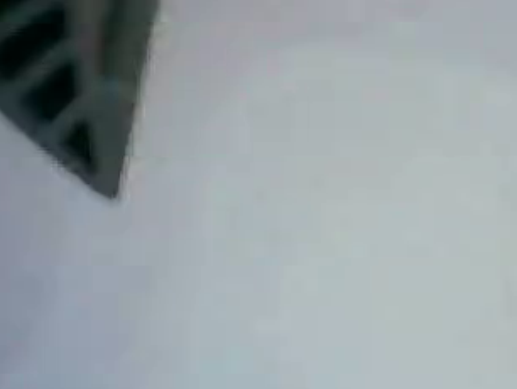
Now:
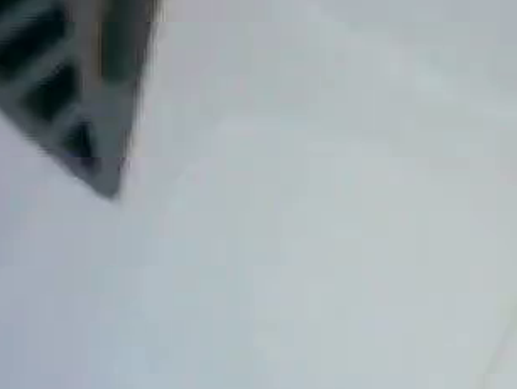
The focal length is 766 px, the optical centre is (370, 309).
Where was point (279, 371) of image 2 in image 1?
[55, 308]
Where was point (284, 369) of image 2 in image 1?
[61, 304]
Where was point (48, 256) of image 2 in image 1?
out of view
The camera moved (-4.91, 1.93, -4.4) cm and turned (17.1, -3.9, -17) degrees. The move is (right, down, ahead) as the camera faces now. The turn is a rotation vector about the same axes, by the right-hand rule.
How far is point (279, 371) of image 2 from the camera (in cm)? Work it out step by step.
Match in image 1: (55, 308)
Lens distortion: small
Corrected for the turn = (55, 308) rotated by (-17.1, 3.9, 17) degrees = (87, 450)
Parallax in x = 87 − 279 = -192 px
Pixels from centre = 87 − 370 = -283 px
Depth = (focal length × move right − pixels from centre × move ahead) ÷ parallax = (766 × (-4.91) − (-283) × (-4.4)) ÷ (-192) = (-3761.06 − 1245.2) ÷ (-192) = -5006.26 ÷ (-192) = 26.1 cm
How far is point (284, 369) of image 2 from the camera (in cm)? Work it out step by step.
Match in image 1: (61, 304)
Lens distortion: small
Corrected for the turn = (61, 304) rotated by (-17.1, 3.9, 17) degrees = (94, 448)
Parallax in x = 94 − 284 = -190 px
Pixels from centre = 94 − 370 = -276 px
Depth = (focal length × move right − pixels from centre × move ahead) ÷ parallax = (766 × (-4.91) − (-276) × (-4.4)) ÷ (-190) = (-3761.06 − 1214.4) ÷ (-190) = -4975.46 ÷ (-190) = 26.2 cm
